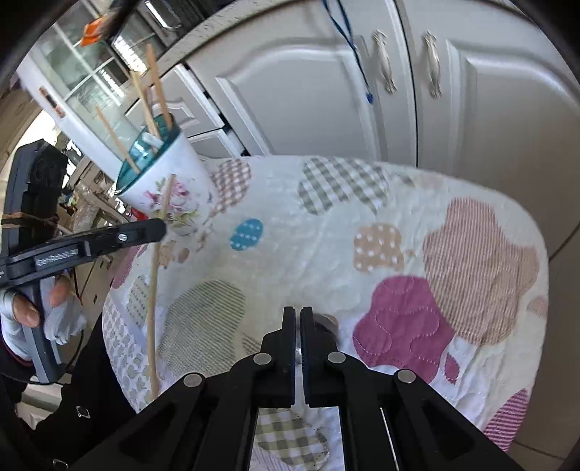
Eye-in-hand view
Which sits closer to the camera, the metal spoon at pixel (326, 322) or the quilted patchwork mat at pixel (326, 236), in this frame?
Answer:
The metal spoon.
Guess how far the cup at pixel (191, 176) is from the lens. Measure in cm. No need to be exact. Don't use digits.
Answer:
Twenty-four centimetres.
Need to know if the spot at pixel (202, 127) is further from the camera than the spot at pixel (307, 249). True or false?
Answer:
True.
the depth at the spot at pixel (110, 235) in cm? No need to be exact. Don't use digits.
Answer:
Twelve centimetres.
Does the spot at pixel (441, 288) sit beyond the 7 centimetres mark from the camera? True or false?
Answer:
True.
Which one is deeper in the image, the spot at pixel (360, 310) or the spot at pixel (251, 280)?
Answer:
The spot at pixel (251, 280).
